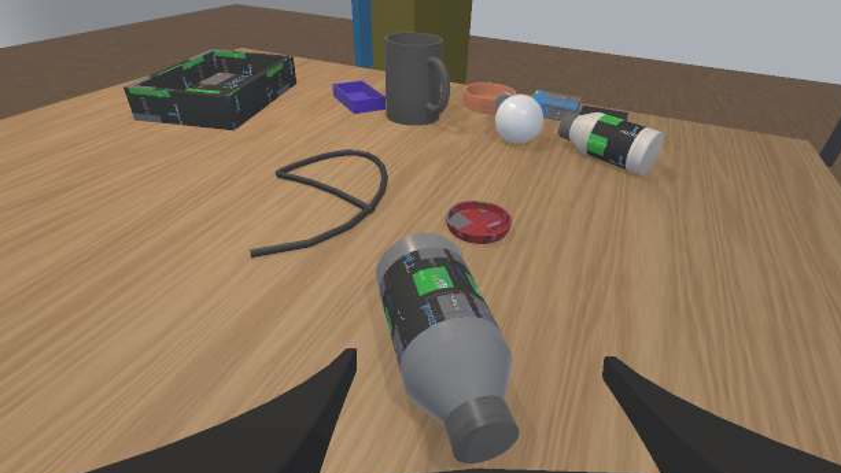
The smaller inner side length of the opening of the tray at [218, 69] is 10.4 cm.
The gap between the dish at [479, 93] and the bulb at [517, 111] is 2.8 cm.
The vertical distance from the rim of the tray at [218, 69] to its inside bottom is 3.0 cm.
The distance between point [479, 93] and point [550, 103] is 11.0 cm.
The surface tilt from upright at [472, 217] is 90 deg.
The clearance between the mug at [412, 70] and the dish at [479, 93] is 4.4 cm.
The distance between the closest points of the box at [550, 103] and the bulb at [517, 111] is 4.0 cm.
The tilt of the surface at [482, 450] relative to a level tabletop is 90 deg.
